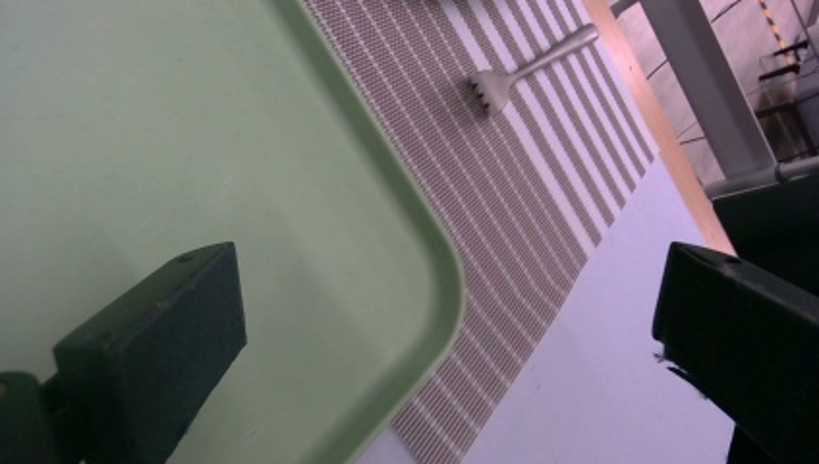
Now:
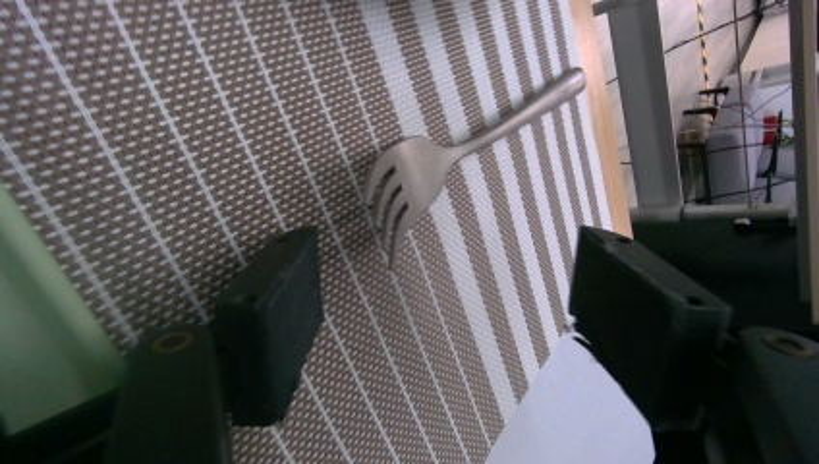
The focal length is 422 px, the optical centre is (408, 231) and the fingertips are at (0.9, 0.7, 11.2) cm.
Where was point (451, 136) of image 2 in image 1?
[506, 70]
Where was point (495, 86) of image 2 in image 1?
[529, 40]
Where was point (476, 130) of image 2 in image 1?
[521, 66]
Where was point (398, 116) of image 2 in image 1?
[474, 60]
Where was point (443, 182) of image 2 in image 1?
[508, 97]
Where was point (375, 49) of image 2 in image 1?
[451, 21]
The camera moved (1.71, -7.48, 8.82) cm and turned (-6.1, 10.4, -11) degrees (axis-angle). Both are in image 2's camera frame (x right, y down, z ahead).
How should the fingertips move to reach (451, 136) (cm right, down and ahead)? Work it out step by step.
In image 1: (506, 70)
Lens distortion: small
With the camera's turn undone = (506, 70) rotated by (6.1, -10.4, 11) degrees = (464, 38)
Parallax in y = 38 − 136 = -98 px
Pixels from centre = 38 − 231 = -193 px
Depth = (focal length × move down − pixels from centre × move ahead) ÷ parallax = (422 × (-7.48) − (-193) × 8.82) ÷ (-98) = (-3156.56 − (-1702.26)) ÷ (-98) = -1454.3 ÷ (-98) = 14.8 cm
Right of the camera = (x − centre x) × depth ÷ focal length = (451 − 408) × 14.8 ÷ 422 = 1.5 cm
Down from the camera = (y − centre y) × depth ÷ focal length = (136 − 231) × 14.8 ÷ 422 = -3.3 cm
Offset = (right, down, depth) − fingertips = (1.5, -3.3, 14.8) − (0.9, 0.7, 11.2) = (0.6, -4.0, 3.6) cm
Between the fingers? no
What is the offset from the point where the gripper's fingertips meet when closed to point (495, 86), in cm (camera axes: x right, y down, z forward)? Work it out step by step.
In image 1: (529, 40)
Lens distortion: small
With the camera's turn undone = (529, 40) rotated by (6.1, -10.4, 11) degrees = (492, 13)
Parallax in y = 13 − 86 = -73 px
Pixels from centre = 13 − 231 = -218 px
Depth = (focal length × move down − pixels from centre × move ahead) ÷ parallax = (422 × (-7.48) − (-218) × 8.82) ÷ (-73) = (-3156.56 − (-1922.76)) ÷ (-73) = -1233.8 ÷ (-73) = 16.9 cm
Right of the camera = (x − centre x) × depth ÷ focal length = (495 − 408) × 16.9 ÷ 422 = 3.5 cm
Down from the camera = (y − centre y) × depth ÷ focal length = (86 − 231) × 16.9 ÷ 422 = -5.8 cm
Offset = (right, down, depth) − fingertips = (3.5, -5.8, 16.9) − (0.9, 0.7, 11.2) = (2.6, -6.5, 5.7) cm
Between the fingers? no
